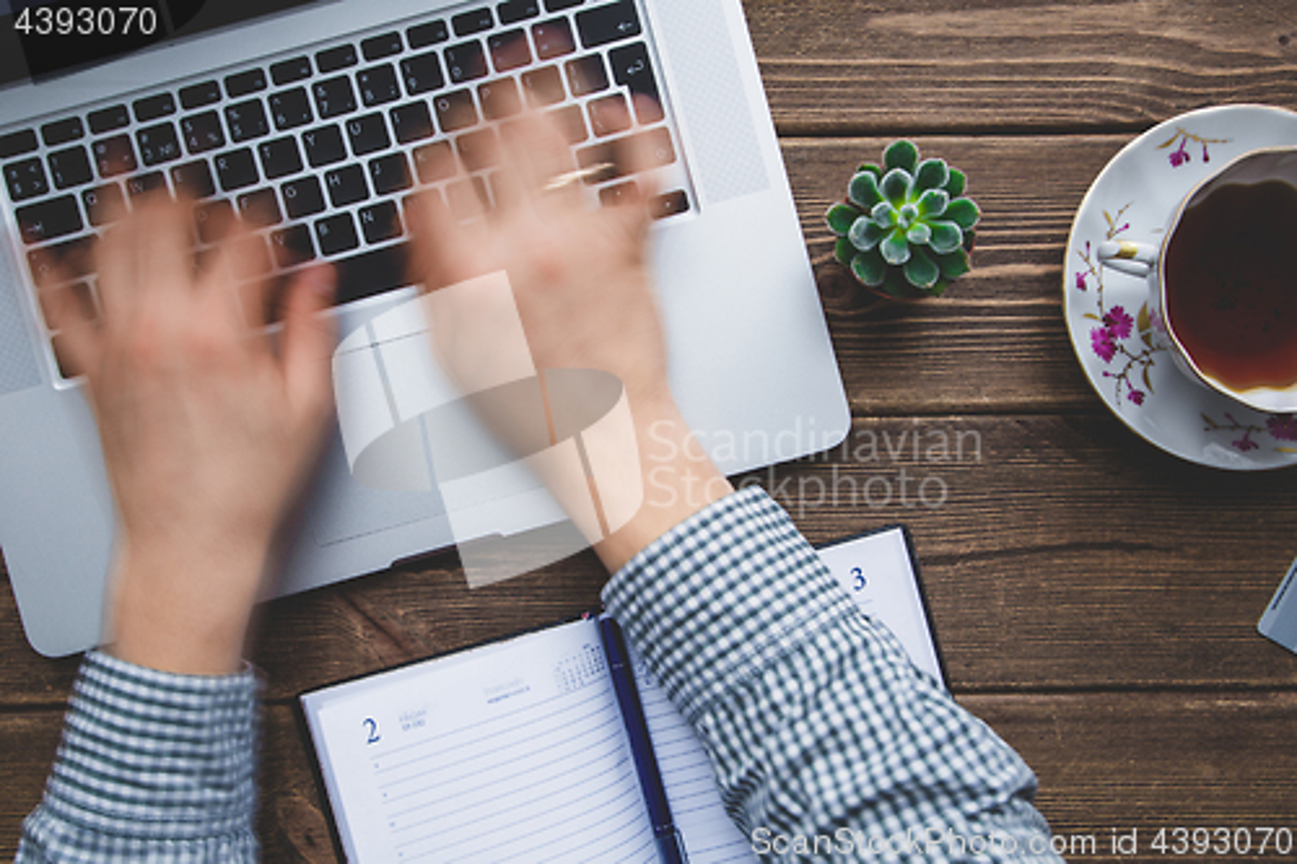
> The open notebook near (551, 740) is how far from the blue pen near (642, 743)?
4.0 cm
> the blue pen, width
0.9 cm
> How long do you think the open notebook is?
26.9 cm
